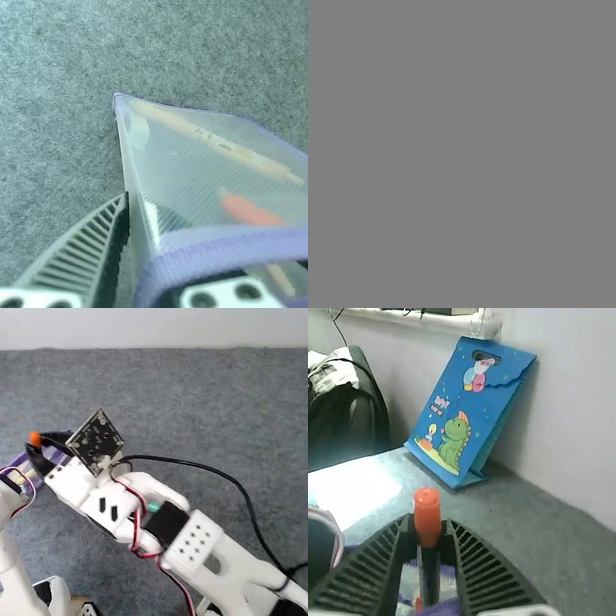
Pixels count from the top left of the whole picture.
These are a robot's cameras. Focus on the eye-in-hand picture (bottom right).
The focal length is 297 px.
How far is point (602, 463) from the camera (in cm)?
44.7
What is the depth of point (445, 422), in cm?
58.8
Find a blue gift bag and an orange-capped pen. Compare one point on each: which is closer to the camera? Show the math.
Blue gift bag: at (471, 413), depth: about 54.6 cm
Orange-capped pen: at (426, 518), depth: about 11.9 cm
Compare the depths: 11.9 < 54.6
Closer to the camera: orange-capped pen
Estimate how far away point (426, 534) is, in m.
0.122
